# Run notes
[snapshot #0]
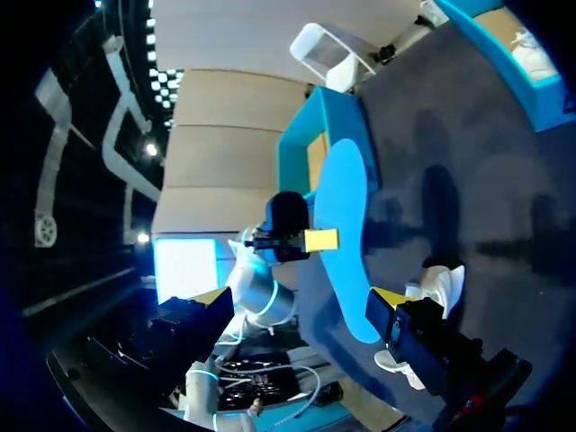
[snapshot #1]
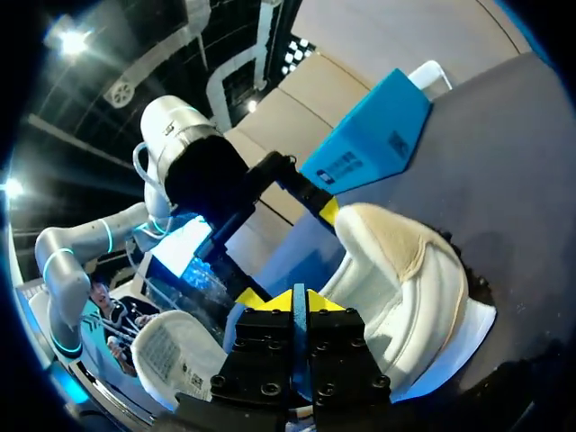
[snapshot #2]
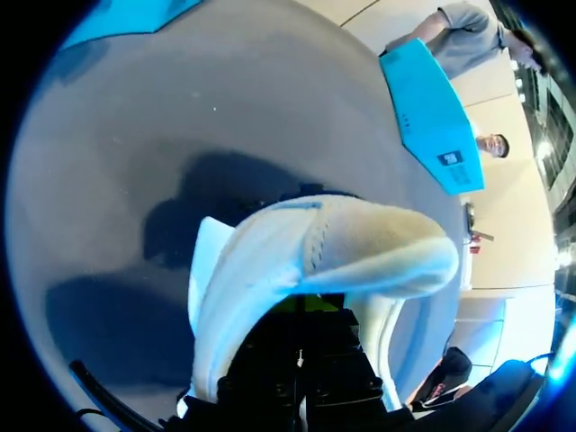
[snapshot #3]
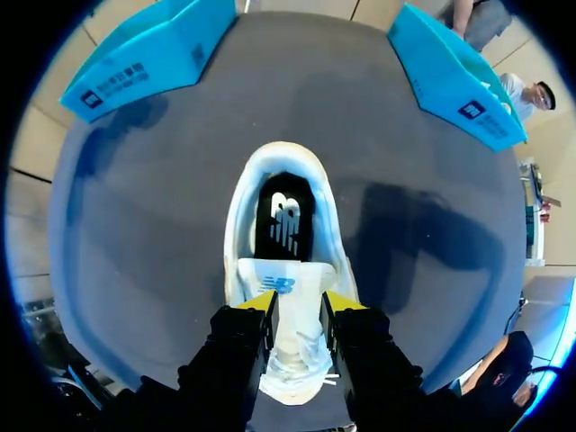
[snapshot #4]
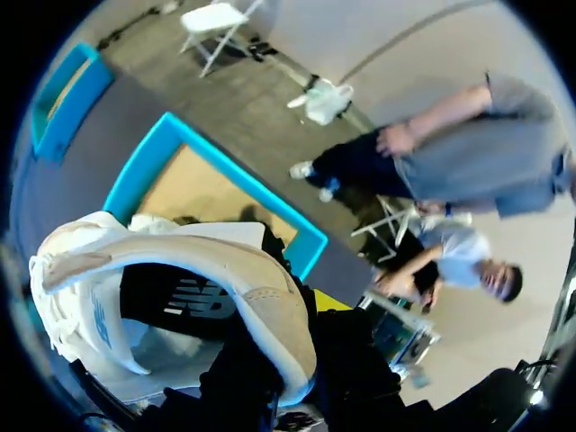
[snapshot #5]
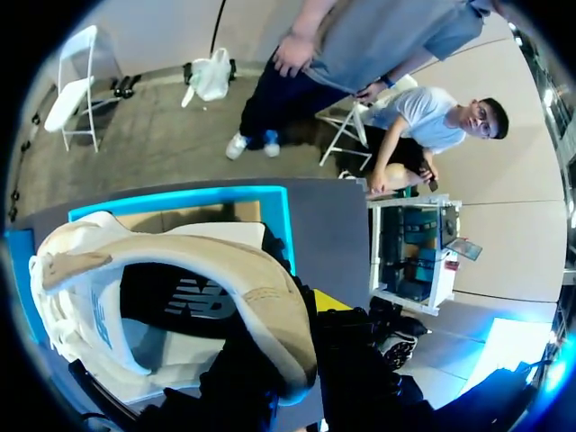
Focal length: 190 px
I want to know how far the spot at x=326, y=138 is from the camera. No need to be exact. Estimated at 1420 mm.
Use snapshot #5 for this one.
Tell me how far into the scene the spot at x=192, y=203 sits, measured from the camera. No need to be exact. 290 mm, roughly.
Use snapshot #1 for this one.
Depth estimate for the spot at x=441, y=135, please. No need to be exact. Roughly 252 mm.
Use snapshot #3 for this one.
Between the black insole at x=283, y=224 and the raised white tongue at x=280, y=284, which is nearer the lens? Should be the raised white tongue.
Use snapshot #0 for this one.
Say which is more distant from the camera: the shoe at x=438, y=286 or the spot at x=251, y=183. Farther: the spot at x=251, y=183
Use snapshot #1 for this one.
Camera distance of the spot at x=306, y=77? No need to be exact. Its depth is about 2026 mm.
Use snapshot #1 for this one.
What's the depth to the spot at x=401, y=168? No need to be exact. 307 mm, roughly.
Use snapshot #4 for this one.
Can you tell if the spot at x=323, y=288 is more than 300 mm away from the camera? yes
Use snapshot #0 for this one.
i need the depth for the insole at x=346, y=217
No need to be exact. Its depth is about 197 mm.
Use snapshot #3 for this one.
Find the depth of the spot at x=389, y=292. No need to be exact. It's about 232 mm away.
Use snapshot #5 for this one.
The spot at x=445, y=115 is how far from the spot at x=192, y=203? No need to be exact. 1070 mm
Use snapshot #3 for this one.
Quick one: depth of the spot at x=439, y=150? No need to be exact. Maybe 263 mm.
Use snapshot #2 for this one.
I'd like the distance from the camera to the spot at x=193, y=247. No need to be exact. The camera is 107 mm from the spot at x=193, y=247.
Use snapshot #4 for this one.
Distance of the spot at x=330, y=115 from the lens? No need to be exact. 1245 mm from the camera.
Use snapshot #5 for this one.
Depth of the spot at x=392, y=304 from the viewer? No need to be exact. 1467 mm.
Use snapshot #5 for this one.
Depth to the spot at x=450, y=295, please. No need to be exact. Maybe 1106 mm.
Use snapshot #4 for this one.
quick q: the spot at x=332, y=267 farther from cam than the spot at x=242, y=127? no
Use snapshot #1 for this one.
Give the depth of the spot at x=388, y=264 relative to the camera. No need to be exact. Maybe 86 mm.
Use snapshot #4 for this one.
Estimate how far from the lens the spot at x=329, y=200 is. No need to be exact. About 1367 mm from the camera.
